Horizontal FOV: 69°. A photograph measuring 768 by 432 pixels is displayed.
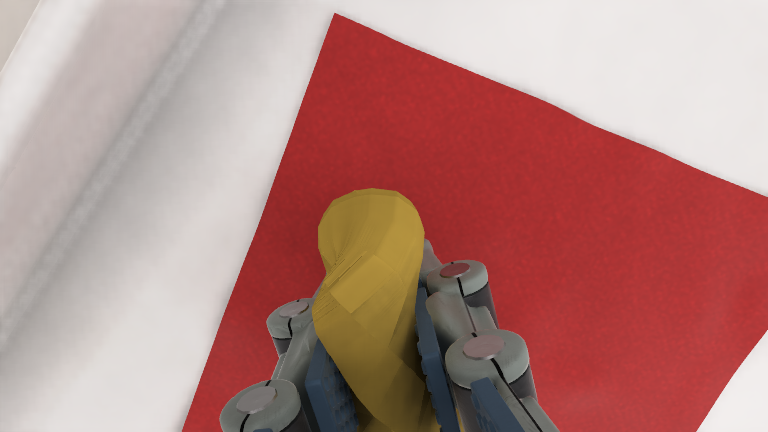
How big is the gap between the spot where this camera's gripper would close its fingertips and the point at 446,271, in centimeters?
3.0

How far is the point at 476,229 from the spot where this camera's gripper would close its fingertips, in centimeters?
5.7

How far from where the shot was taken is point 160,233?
21.3 centimetres

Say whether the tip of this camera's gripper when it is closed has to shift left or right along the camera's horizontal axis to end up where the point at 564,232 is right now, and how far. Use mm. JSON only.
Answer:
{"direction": "right", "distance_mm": 67}

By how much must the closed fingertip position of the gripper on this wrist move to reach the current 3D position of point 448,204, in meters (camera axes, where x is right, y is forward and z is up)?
(0.023, 0.039, 0.031)

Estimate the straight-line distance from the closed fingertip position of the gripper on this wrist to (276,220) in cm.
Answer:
6.3

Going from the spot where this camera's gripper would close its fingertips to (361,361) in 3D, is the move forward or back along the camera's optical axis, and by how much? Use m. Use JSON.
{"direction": "back", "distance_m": 0.048}

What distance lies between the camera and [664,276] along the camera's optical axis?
21.5 cm

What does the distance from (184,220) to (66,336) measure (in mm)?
72

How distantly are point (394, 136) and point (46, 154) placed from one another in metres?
0.108

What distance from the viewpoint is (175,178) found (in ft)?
0.680

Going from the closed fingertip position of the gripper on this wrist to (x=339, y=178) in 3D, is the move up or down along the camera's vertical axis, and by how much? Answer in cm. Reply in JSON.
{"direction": "up", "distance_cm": 4.1}

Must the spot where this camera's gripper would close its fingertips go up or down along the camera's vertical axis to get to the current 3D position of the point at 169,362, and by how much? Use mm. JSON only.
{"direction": "down", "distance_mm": 33}

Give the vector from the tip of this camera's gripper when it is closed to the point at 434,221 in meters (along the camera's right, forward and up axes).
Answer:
(0.018, 0.041, 0.025)

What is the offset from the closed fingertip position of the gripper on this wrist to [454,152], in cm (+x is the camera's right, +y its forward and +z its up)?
(2.5, 3.4, 5.0)

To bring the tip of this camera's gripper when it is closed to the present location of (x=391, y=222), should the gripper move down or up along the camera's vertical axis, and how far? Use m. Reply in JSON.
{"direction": "up", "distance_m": 0.026}

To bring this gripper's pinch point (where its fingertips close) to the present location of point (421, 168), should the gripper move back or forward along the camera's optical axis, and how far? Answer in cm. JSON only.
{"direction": "forward", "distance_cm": 3.5}

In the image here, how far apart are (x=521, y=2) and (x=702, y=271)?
122mm

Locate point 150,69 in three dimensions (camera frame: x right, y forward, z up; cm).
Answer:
(-7.7, 18.5, 4.8)

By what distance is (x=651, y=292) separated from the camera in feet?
0.712
